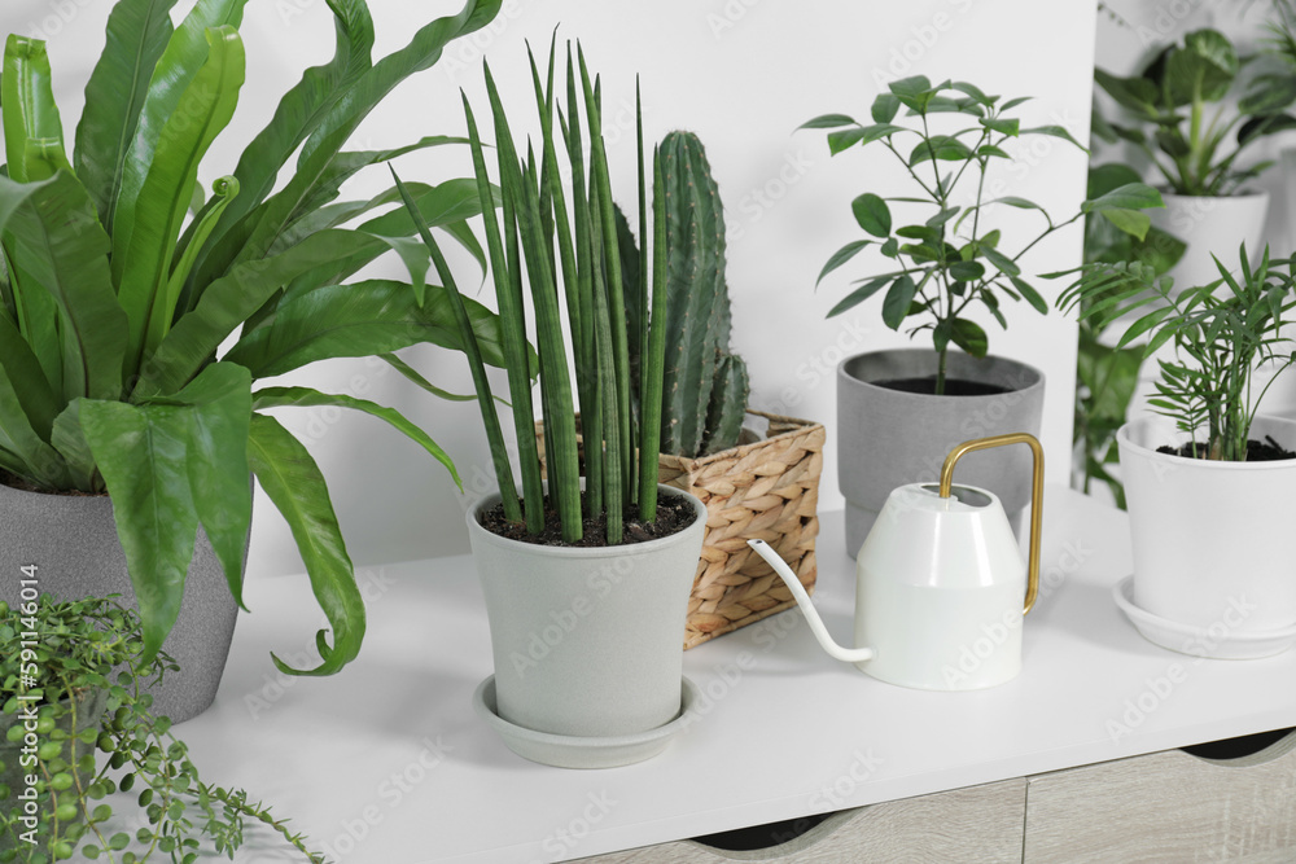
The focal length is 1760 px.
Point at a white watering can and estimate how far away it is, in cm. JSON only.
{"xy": [940, 583], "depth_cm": 134.5}
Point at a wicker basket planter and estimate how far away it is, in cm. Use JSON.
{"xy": [747, 514], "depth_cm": 146.0}
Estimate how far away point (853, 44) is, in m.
1.759
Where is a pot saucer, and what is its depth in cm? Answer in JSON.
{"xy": [582, 745], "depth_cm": 122.8}
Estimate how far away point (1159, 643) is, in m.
1.457
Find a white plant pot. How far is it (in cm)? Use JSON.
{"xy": [587, 628], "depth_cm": 121.0}
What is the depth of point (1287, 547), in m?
1.390
